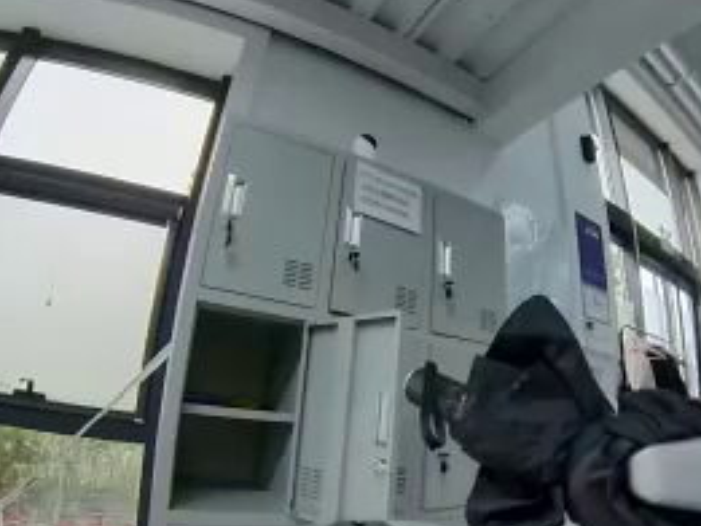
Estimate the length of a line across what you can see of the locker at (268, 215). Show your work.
Physical size ≈ 24.2 cm
Opposite edges: (221, 208), (325, 225)
Size in the image = √((325 − 221)² + (225 − 208)²) = 105 px
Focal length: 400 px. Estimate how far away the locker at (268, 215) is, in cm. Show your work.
Distance from the camera = focal length × physical size ÷ size in the image = 400 × 24.2 ÷ 105 = 92.2 cm
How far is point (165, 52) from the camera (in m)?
1.516
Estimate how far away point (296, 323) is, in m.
0.901
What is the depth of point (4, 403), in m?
1.116
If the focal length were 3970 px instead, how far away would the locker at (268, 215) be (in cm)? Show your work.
Distance from the camera = focal length × physical size ÷ size in the image = 3970 × 24.2 ÷ 105 = 915.0 cm
